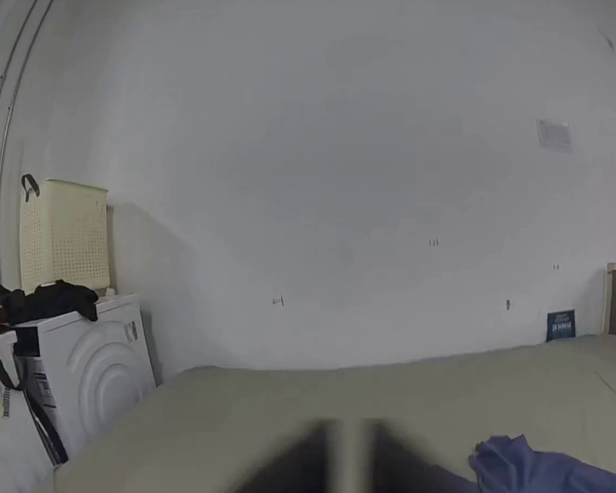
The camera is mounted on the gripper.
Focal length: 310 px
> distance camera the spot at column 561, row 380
About 0.68 metres
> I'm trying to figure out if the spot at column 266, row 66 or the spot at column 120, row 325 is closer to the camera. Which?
The spot at column 120, row 325
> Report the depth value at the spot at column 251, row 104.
About 1.28 metres
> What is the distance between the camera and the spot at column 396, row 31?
About 1.21 metres
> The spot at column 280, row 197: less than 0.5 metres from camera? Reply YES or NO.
NO
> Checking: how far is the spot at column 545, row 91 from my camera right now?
About 1.12 metres
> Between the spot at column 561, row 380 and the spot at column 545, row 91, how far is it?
About 1.35 metres
